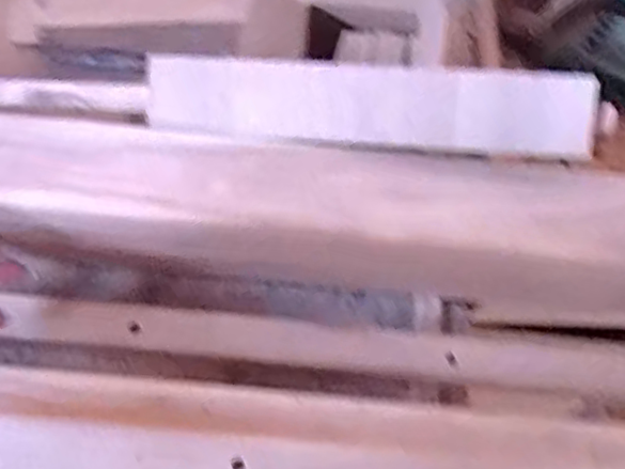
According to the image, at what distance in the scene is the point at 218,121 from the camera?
0.572 m

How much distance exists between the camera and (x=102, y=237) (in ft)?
1.955

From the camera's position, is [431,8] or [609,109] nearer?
[609,109]

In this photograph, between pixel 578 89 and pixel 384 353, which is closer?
pixel 578 89

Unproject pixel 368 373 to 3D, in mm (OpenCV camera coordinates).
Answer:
(50, 124, 628)

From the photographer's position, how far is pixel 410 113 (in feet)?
1.820

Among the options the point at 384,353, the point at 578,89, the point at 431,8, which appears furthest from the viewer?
the point at 431,8

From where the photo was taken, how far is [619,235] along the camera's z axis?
551 millimetres

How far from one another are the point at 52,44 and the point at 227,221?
0.336 meters

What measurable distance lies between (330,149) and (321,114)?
0.093 ft

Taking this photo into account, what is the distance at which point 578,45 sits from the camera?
0.844 m

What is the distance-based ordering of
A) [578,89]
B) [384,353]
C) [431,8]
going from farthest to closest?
[431,8] → [384,353] → [578,89]

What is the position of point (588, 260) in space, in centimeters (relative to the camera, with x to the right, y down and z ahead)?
(21.4, 2.0, 54.5)

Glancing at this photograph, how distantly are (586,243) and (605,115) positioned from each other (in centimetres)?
9.9

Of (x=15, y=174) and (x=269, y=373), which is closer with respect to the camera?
(x=15, y=174)

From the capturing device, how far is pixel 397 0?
2.326 ft

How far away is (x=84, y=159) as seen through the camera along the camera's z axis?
56.4 cm

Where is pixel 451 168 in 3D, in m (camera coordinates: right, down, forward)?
(0.111, -0.053, 0.561)

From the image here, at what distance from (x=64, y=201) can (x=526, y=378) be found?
1.381 feet

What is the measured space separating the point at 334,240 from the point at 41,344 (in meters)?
0.283

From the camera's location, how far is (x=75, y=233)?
0.593 metres

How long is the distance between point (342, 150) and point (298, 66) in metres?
0.075

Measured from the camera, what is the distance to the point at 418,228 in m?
0.543
